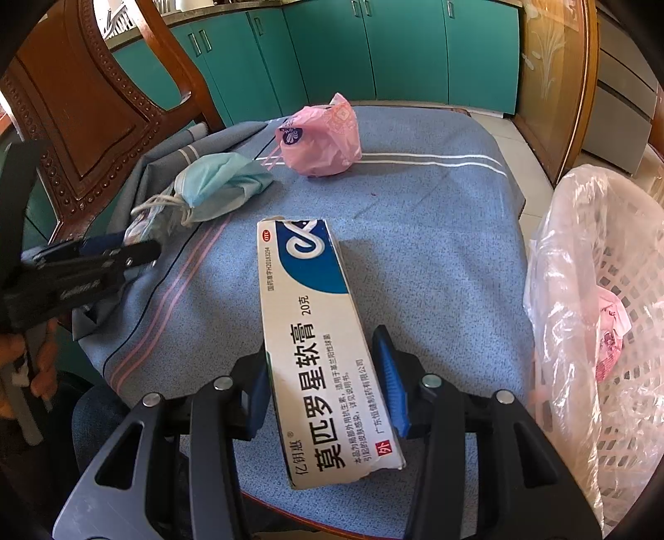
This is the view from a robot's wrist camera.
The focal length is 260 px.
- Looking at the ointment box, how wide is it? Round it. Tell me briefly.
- Maybe 4 cm.
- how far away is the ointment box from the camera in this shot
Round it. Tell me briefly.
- 10 cm or so.
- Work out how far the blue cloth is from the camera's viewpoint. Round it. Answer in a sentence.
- The depth is 15 cm.
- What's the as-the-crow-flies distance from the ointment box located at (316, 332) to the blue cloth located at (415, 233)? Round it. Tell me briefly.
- About 9 cm.
